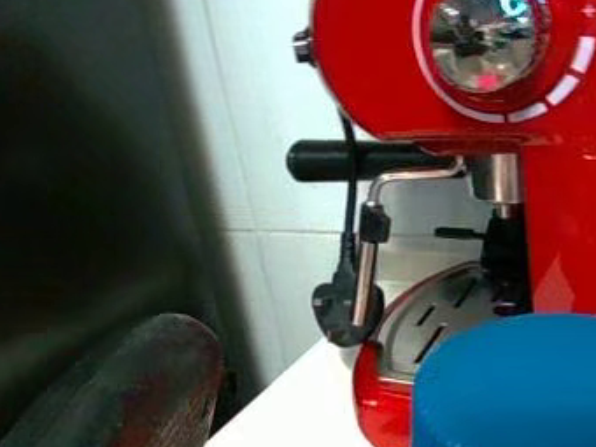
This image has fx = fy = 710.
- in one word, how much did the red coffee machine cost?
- unknown
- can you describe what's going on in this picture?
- a red espresso machine sits on a white counter against a pale tiled wall, with a black plug hanging beside its steam wand. a rounded blue object covers the lower right corner, and a dark, worn-looking shape pokes in at the lower left. the left side of the view is mostly a dark, blurry surface.
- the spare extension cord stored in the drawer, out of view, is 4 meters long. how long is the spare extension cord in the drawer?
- 4 meters
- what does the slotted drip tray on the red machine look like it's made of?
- shiny metal
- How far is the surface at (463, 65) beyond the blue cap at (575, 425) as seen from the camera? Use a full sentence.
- Measured from the camera, the surface at (463, 65) sits behind the blue cap at (575, 425) by 209 mm.
